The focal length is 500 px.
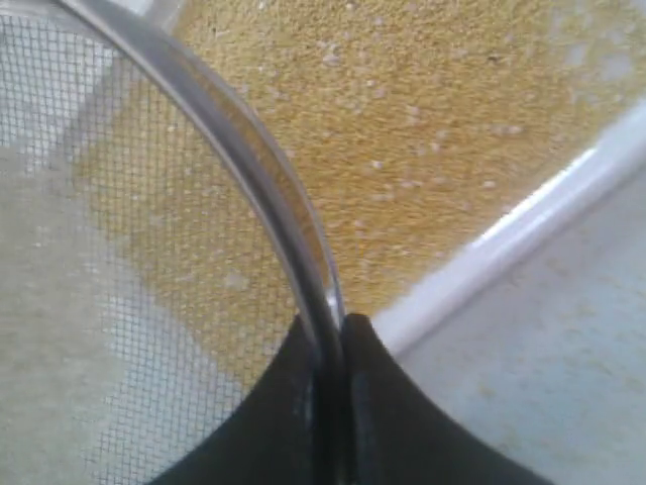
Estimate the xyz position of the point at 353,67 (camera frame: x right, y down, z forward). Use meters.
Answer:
(0.013, -0.062, 0.199)

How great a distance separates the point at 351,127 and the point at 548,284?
10.0cm

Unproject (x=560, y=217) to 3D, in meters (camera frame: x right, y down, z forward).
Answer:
(0.090, -0.002, 0.189)

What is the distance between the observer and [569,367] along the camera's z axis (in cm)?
20.0

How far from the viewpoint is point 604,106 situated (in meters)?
0.178

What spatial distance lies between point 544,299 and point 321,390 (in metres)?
0.137

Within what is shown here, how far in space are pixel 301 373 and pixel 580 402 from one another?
0.531 ft

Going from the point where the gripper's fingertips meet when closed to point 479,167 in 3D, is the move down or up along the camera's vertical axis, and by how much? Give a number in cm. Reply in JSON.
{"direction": "up", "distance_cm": 5.5}

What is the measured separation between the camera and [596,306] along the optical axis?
0.193 metres

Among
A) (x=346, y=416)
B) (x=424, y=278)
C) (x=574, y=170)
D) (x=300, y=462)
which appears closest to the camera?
(x=300, y=462)

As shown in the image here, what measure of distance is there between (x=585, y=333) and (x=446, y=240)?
2.53 inches

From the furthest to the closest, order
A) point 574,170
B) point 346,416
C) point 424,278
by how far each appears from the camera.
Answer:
point 424,278 > point 574,170 > point 346,416

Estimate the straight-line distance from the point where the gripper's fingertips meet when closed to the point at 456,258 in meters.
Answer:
0.098

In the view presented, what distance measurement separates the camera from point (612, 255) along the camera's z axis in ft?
0.619

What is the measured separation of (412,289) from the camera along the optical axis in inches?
8.18

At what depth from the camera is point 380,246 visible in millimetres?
208

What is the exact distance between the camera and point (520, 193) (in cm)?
19.1

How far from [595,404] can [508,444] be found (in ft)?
0.127

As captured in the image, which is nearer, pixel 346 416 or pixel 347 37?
pixel 346 416

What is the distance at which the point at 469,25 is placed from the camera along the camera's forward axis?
18.5 centimetres

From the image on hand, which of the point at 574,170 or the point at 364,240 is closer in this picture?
the point at 574,170

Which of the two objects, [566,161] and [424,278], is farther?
[424,278]

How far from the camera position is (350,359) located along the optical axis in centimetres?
9.4

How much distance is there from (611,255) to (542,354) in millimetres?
47

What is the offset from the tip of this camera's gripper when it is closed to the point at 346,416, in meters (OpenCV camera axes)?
(0.003, 0.002, -0.028)

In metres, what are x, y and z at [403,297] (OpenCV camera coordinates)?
(0.034, 0.032, 0.210)

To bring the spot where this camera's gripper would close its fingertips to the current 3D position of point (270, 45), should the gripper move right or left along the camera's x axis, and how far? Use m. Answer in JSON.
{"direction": "left", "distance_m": 0.023}
